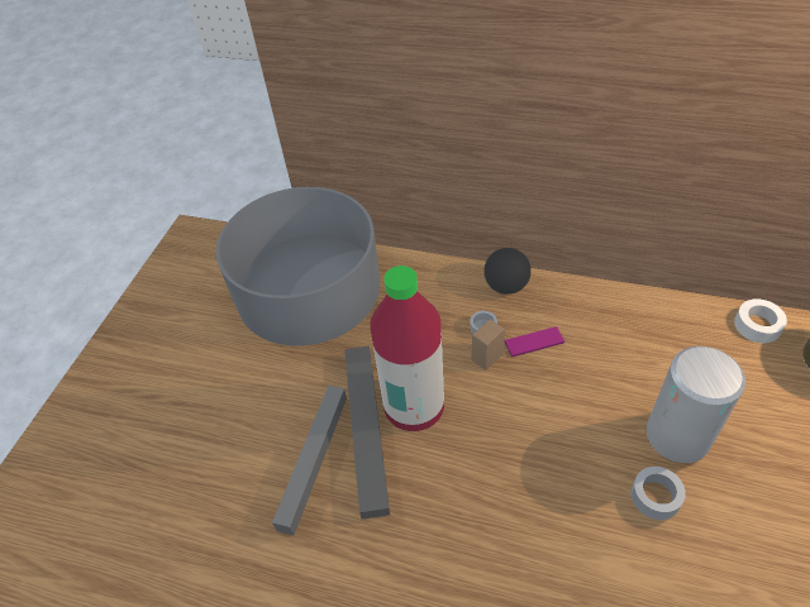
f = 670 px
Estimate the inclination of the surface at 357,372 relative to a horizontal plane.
0°
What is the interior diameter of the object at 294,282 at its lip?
186 millimeters
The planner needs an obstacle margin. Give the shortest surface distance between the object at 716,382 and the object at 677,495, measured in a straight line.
20 millimeters
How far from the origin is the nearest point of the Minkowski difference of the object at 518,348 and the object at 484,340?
8 millimeters
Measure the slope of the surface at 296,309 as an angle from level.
90°
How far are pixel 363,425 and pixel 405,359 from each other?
131 millimeters
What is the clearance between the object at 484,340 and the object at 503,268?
69 millimeters
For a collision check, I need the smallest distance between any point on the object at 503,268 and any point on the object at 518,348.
58 millimeters
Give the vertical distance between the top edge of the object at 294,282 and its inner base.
84 millimeters
